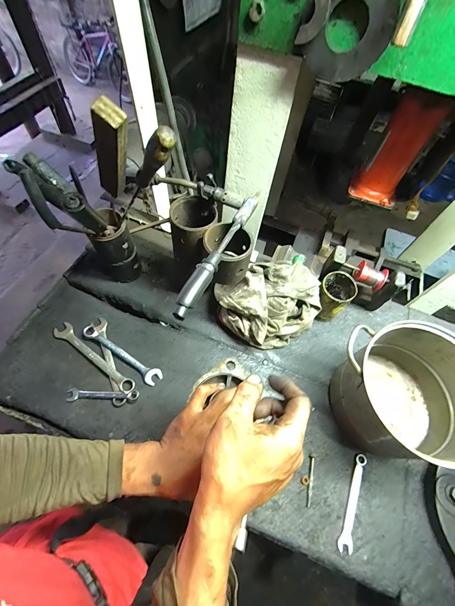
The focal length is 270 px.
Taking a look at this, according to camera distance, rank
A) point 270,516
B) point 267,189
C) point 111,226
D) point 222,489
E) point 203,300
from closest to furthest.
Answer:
point 222,489 < point 270,516 < point 111,226 < point 203,300 < point 267,189

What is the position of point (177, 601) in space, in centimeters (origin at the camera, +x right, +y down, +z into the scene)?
(-3.7, 22.5, 20.4)

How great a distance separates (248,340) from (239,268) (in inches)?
7.33

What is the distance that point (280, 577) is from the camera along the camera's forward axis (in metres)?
1.08

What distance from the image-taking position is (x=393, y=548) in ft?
1.53

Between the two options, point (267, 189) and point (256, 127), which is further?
point (267, 189)

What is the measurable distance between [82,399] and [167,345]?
0.657 feet

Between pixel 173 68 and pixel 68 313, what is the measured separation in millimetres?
1798

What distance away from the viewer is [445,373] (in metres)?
0.52

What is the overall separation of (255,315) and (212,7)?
239.7 centimetres

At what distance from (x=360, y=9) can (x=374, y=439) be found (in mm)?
709

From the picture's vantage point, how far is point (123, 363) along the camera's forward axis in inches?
23.27

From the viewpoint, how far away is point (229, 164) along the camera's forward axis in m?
0.70

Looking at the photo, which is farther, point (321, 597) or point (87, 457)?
point (321, 597)

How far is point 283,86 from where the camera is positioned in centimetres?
52.5

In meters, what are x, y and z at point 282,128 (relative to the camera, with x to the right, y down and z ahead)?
(0.120, -0.383, 0.594)

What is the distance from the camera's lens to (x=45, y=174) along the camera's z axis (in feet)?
1.51

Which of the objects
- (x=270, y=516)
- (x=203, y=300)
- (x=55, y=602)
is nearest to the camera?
(x=55, y=602)

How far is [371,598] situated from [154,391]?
126.5cm

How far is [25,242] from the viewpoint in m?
2.10

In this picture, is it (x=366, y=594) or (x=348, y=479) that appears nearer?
(x=348, y=479)

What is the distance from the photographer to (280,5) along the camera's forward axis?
435 millimetres

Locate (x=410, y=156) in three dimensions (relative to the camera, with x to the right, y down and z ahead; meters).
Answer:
(0.440, -0.354, 0.651)
